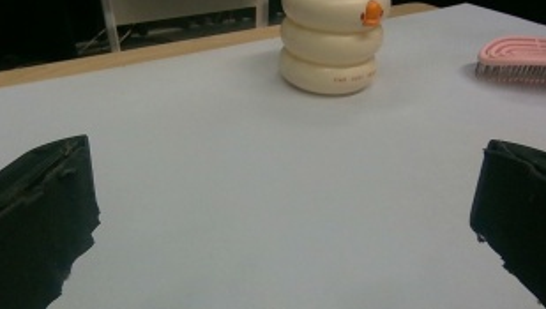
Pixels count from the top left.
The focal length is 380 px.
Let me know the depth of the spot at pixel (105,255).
Roughly 22.0 centimeters
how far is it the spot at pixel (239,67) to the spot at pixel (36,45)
Roughly 155.5 centimeters
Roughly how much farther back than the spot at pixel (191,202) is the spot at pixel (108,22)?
Roughly 132.4 centimeters
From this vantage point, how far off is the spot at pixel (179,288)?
Roughly 20.7 centimeters
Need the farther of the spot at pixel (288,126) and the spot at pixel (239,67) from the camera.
The spot at pixel (239,67)
